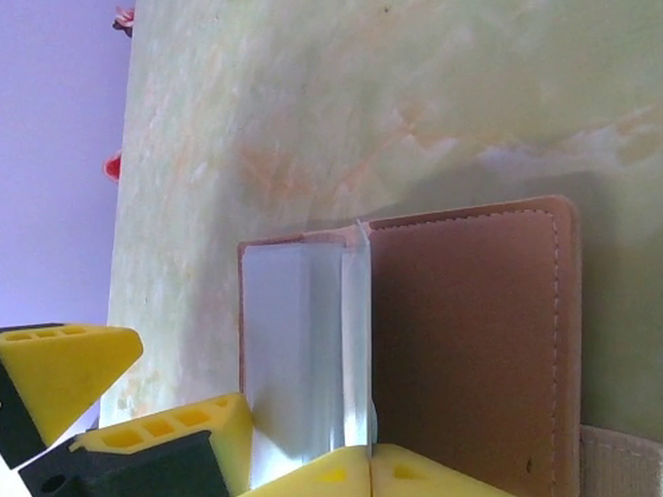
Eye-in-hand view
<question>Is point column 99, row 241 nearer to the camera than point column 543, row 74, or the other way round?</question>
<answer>Going with point column 543, row 74.</answer>
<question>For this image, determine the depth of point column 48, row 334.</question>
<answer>Roughly 249 mm.</answer>
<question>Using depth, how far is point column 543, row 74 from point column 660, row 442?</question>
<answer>Best guess: 74 mm.</answer>
